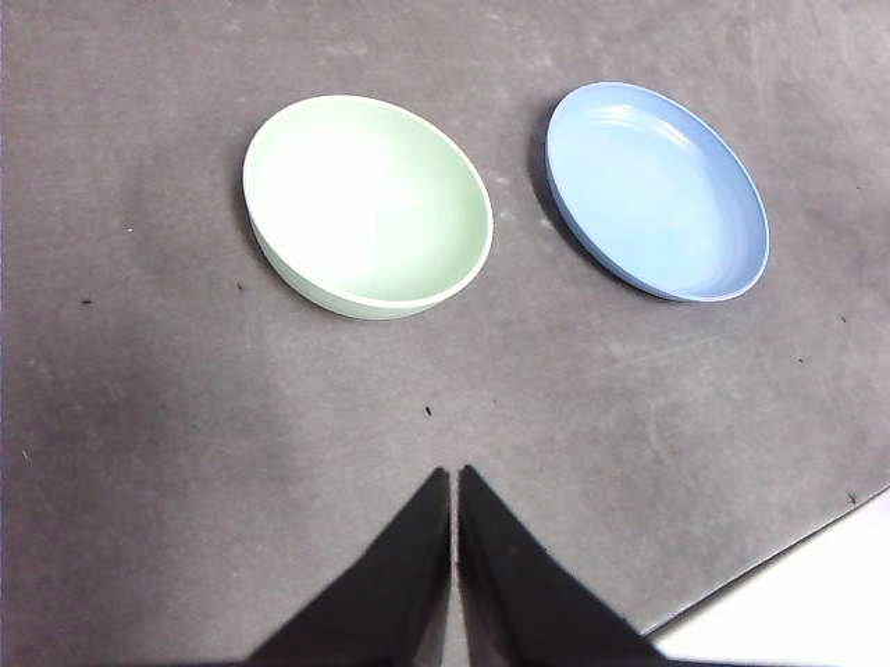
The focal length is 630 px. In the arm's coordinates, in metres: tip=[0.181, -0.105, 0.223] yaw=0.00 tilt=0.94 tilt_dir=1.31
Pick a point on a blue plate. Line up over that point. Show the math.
Blue plate: pixel (657, 189)
Where the gripper would land: (308, 618)
Gap right in the picture ≈ 0.240 m
Gap up in the picture ≈ 0.327 m
Picture right, in the arm's axes = (cos(yaw), sin(yaw)) = (cos(0.00), sin(0.00)) = (1.000, 0.000)
Picture up, in the arm's axes = (-sin(yaw), cos(yaw)) = (0.000, 1.000)
Move = gap right * picture right + gap up * picture up = 0.240 * (1.000, 0.000) + 0.327 * (0.000, 1.000) = (0.240, 0.327) m
New position = tip + move = (0.181, -0.105) + (0.240, 0.327) = (0.421, 0.222) m
Length of the move = sqrt(0.240^2 + 0.327^2) = 0.406 m
Already lined up (within 0.02 m)? 0.406 >= 0.02, so no
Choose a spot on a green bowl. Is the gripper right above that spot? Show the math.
Green bowl: pixel (369, 203)
Where the gripper would land: (308, 618)
Gap right in the picture ≈ 0.007 m
Gap up in the picture ≈ 0.234 m
Picture right, in the arm's axes = (cos(yaw), sin(yaw)) = (cos(0.00), sin(0.00)) = (1.000, 0.000)
Picture up, in the arm's axes = (-sin(yaw), cos(yaw)) = (0.000, 1.000)
Move = gap right * picture right + gap up * picture up = 0.007 * (1.000, 0.000) + 0.234 * (0.000, 1.000) = (0.007, 0.234) m
New position = tip + move = (0.181, -0.105) + (0.007, 0.234) = (0.188, 0.129) m
Length of the move = sqrt(0.007^2 + 0.234^2) = 0.234 m
Lined up (within 0.02 m)? 0.234 >= 0.02, so no
